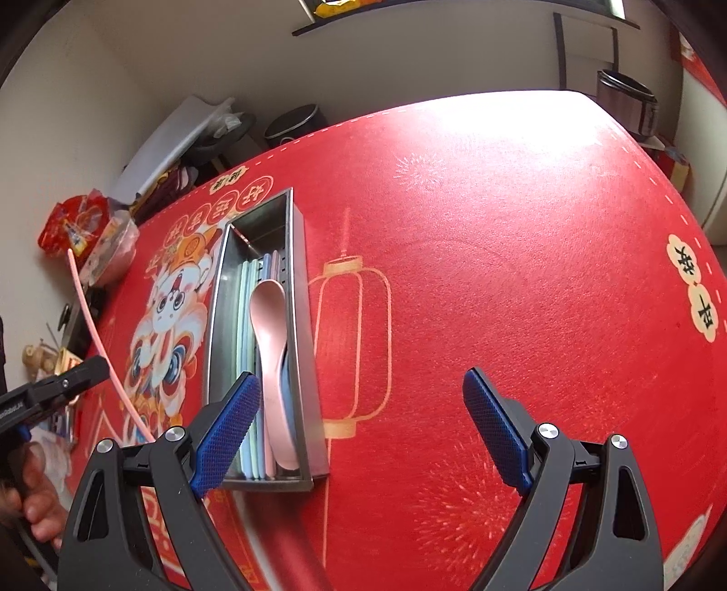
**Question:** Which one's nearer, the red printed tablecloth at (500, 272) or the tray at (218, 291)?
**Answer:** The red printed tablecloth.

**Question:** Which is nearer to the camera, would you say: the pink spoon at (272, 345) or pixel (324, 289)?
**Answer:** The pink spoon at (272, 345).

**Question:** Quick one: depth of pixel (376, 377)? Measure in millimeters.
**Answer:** Approximately 195 mm.

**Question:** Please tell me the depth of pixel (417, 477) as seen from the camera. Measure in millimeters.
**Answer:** Approximately 152 mm.

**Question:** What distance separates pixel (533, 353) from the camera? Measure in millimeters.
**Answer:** Approximately 161 mm.

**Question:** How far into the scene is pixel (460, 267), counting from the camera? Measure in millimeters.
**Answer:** Approximately 212 mm.

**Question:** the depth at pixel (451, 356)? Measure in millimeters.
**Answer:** Approximately 183 mm.

